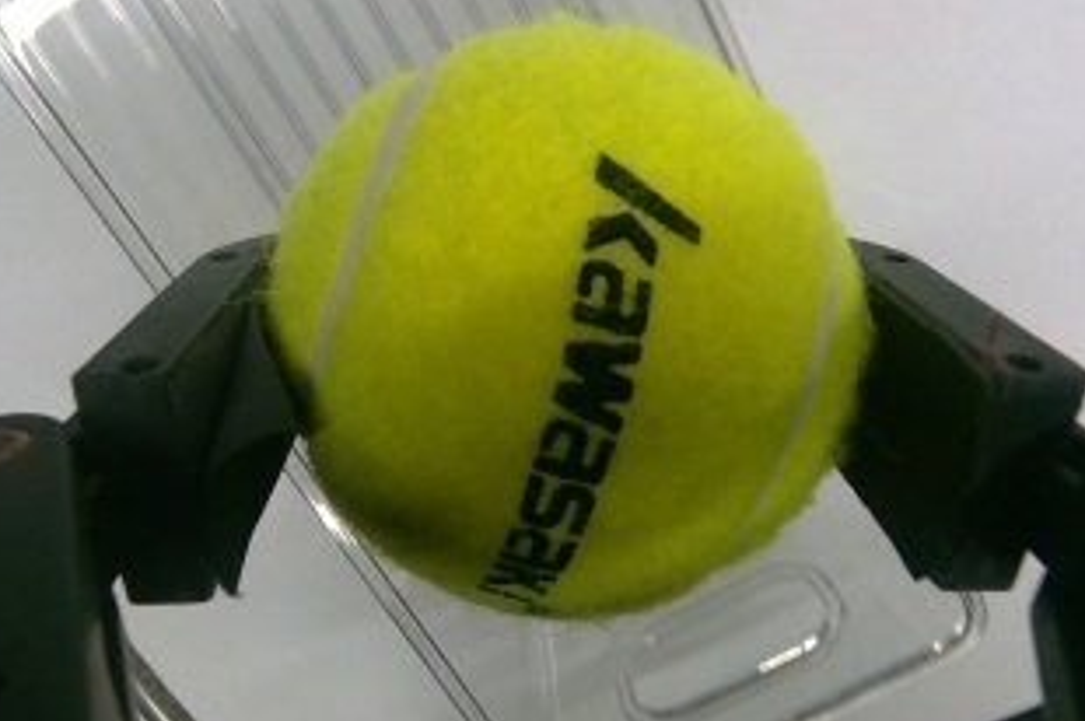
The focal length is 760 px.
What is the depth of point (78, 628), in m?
0.052
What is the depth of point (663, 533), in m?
0.081
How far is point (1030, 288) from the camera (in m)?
0.208
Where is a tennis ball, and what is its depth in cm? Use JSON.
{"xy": [565, 316], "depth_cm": 7.1}
